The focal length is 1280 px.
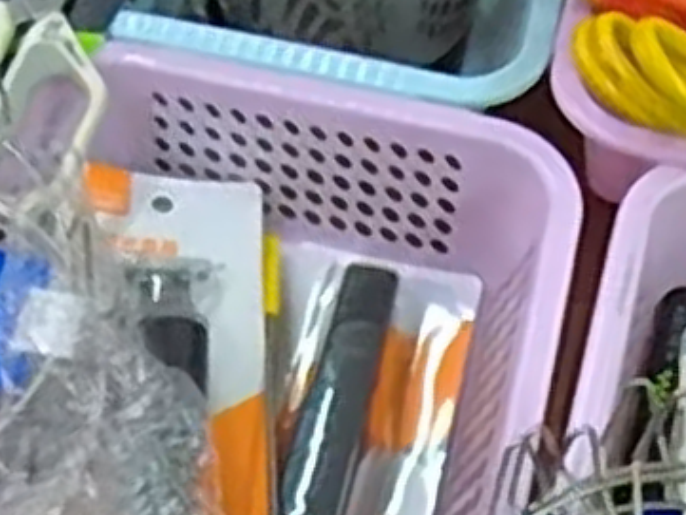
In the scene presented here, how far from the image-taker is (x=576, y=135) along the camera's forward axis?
0.578 meters

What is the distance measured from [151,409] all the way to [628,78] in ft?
0.826

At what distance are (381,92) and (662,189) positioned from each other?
13.0cm

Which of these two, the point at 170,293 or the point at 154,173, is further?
the point at 154,173

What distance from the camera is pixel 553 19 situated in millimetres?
595

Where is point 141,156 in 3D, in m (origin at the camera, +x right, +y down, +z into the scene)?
(-0.093, -0.047, 0.592)

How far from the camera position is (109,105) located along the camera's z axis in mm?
565

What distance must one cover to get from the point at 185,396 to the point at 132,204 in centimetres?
18.5

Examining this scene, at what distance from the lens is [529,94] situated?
0.575 m

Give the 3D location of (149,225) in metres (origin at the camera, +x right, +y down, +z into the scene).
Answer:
(-0.086, -0.015, 0.571)

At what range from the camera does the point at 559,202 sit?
1.725ft

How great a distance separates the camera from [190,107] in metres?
0.575

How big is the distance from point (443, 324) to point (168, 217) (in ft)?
0.440

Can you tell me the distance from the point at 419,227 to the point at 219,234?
0.093 metres

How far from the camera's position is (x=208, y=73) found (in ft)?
1.859

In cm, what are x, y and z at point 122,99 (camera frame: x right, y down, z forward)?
(-9.7, -7.0, 56.5)

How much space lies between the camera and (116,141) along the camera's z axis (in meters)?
0.580

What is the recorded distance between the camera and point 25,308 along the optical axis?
469 mm

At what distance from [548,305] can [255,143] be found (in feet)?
0.518
